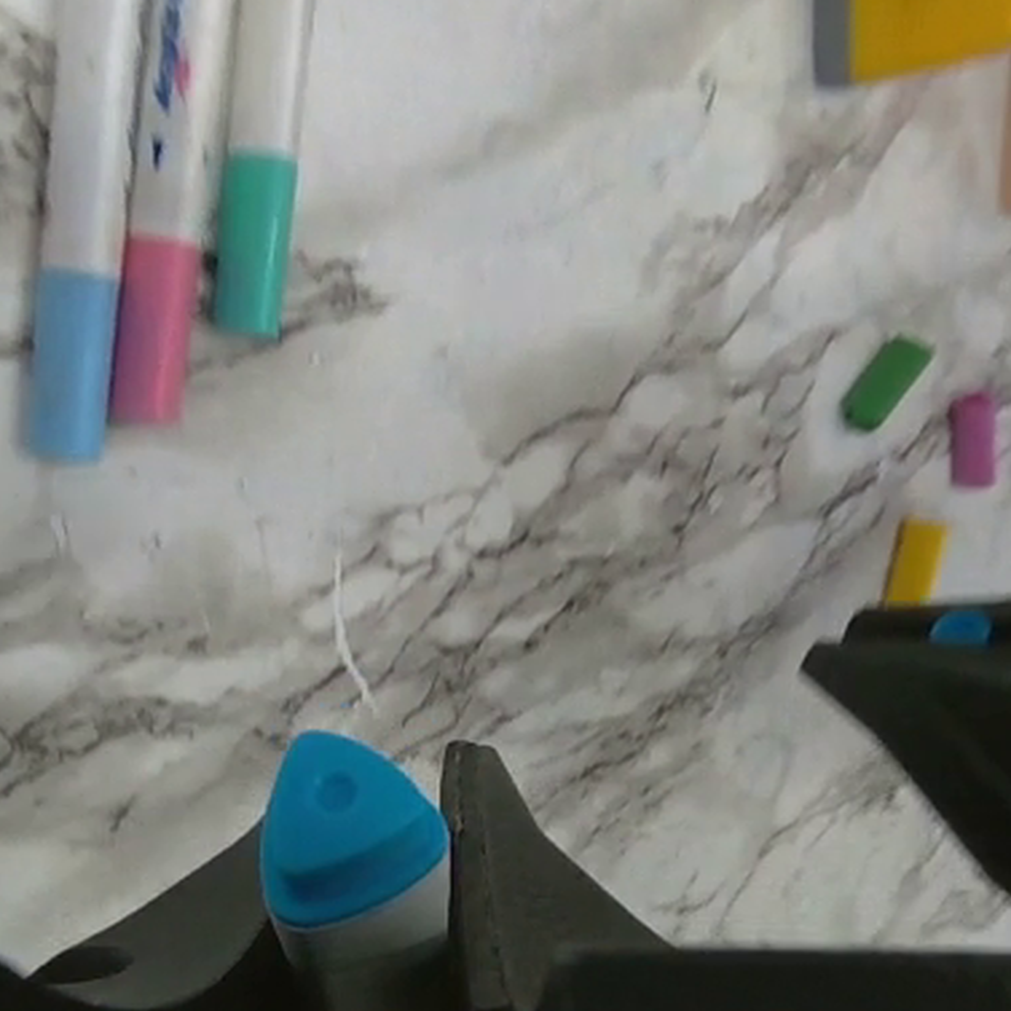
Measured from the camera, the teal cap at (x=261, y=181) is 181 mm away.
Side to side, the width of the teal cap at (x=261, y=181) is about 13 mm.
